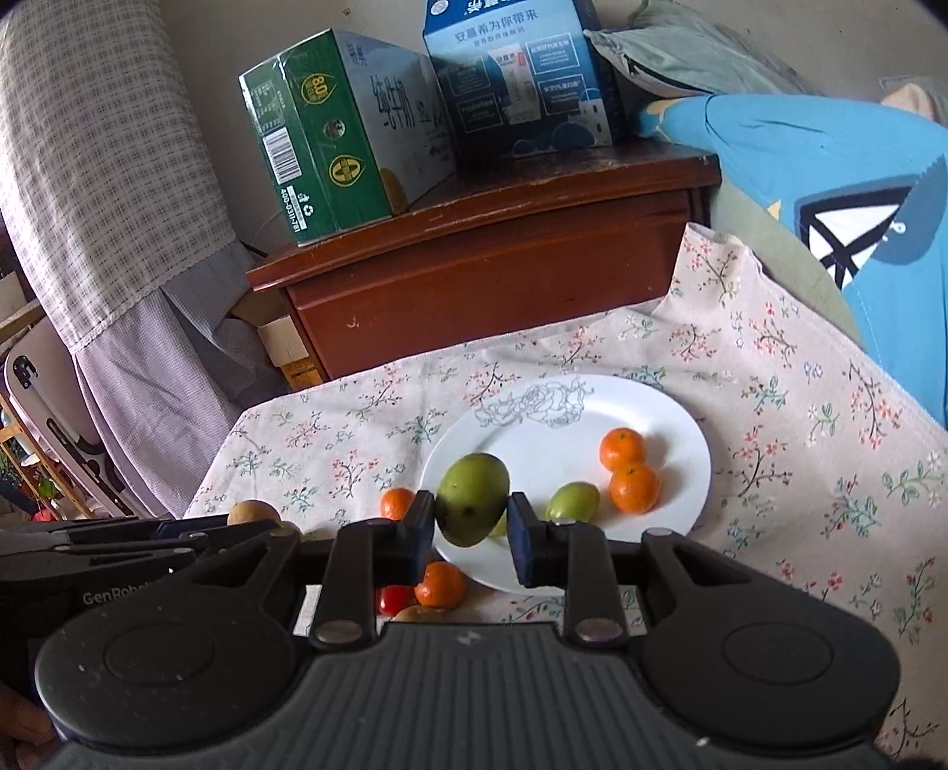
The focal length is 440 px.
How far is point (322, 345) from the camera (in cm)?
49.0
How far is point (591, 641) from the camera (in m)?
0.06
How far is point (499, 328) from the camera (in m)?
0.47
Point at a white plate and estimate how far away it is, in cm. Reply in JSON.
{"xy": [534, 451], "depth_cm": 33.7}
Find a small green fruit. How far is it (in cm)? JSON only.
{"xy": [572, 501], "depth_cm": 25.6}
